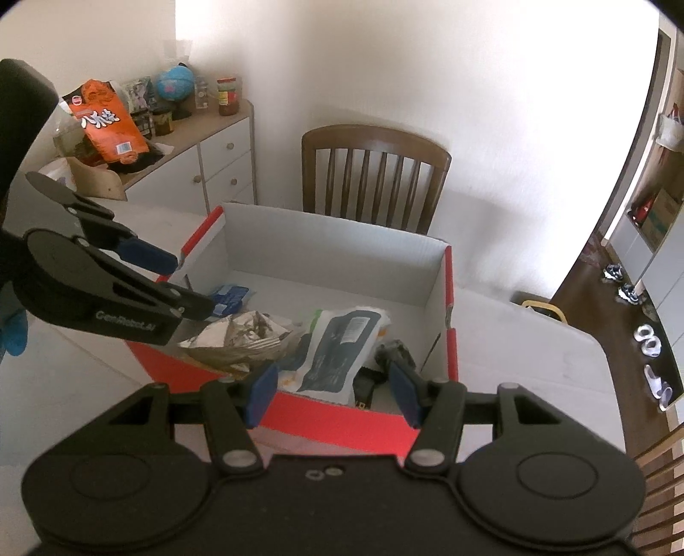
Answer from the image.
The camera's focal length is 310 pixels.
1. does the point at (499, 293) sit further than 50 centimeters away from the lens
yes
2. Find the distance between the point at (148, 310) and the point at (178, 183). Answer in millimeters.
They're about 767 millimeters apart.
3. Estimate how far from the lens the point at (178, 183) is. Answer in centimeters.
75 centimeters, roughly.
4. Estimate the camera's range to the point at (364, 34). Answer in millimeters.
I'd say 708 millimeters.
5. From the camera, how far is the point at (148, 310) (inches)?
About 5 inches.
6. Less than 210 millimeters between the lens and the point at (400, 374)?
yes
